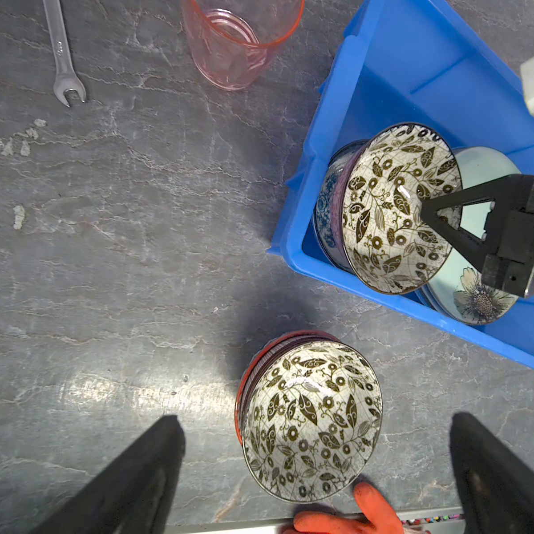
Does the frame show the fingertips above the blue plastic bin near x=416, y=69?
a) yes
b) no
b)
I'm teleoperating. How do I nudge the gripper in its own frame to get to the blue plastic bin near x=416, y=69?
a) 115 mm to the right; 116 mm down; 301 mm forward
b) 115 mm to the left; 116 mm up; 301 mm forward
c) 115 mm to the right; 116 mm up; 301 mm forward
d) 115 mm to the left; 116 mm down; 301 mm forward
c)
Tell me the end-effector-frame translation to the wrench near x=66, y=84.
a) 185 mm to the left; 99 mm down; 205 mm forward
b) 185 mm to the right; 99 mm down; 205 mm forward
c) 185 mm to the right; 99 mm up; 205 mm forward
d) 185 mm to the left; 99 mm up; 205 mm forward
d)
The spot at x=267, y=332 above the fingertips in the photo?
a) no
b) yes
b)
